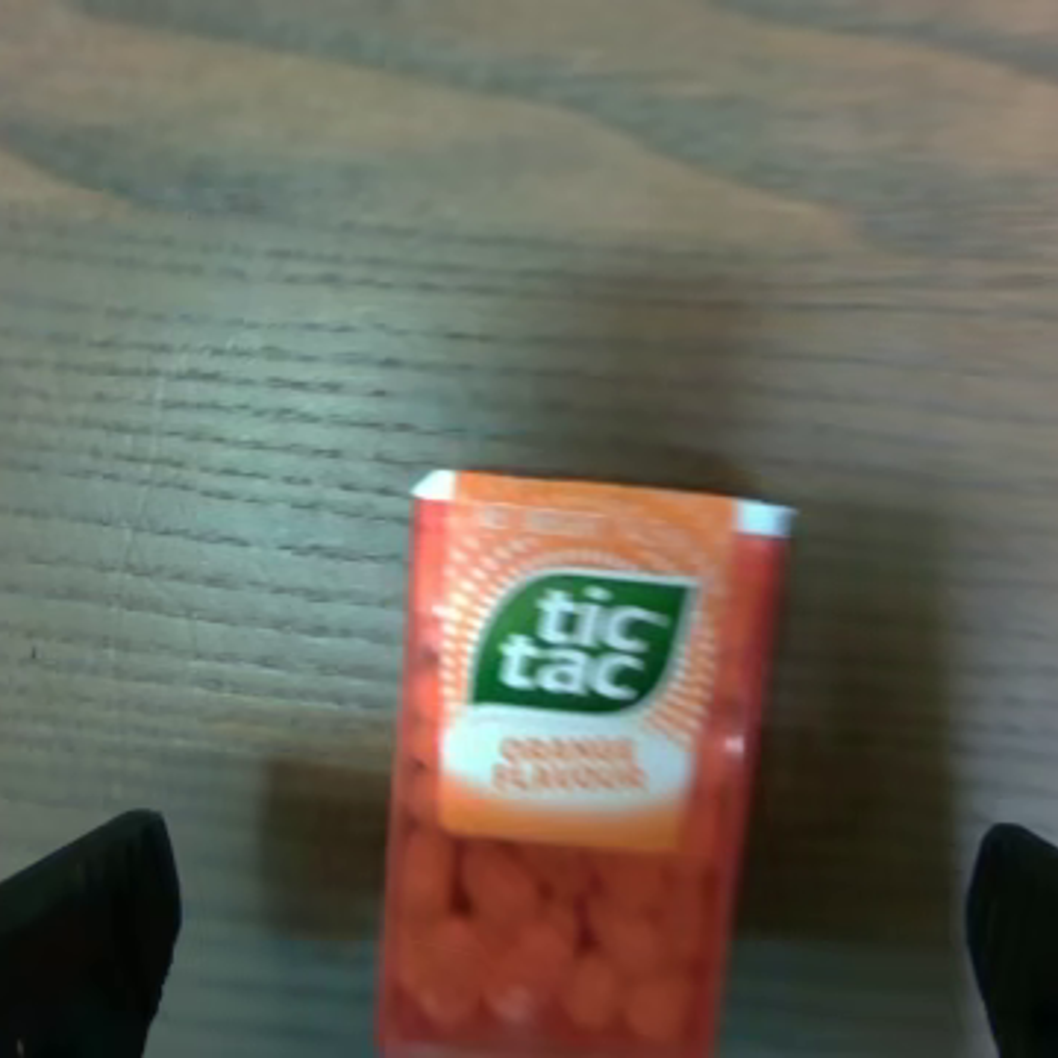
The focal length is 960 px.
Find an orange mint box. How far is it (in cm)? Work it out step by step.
Location: (595, 589)
Endpoints: (398, 761), (747, 787)
Apparent span = √((747 - 398)² + (787 - 761)²) = 350 px
Physical span ≈ 3.5 cm
Depth = focal length · physical span / apparent span = 960 · 3.5 / 350 = 9.6 cm
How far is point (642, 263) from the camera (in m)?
0.111
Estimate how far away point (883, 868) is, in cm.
11.3
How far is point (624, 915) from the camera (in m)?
0.095
